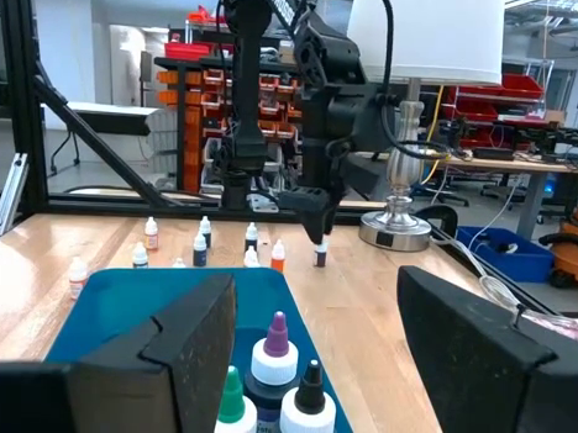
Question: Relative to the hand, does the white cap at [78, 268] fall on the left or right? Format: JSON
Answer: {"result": "left"}

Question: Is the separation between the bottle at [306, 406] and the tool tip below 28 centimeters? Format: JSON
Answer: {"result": true}

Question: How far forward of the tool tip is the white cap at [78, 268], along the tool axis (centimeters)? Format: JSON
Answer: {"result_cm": 31.0}

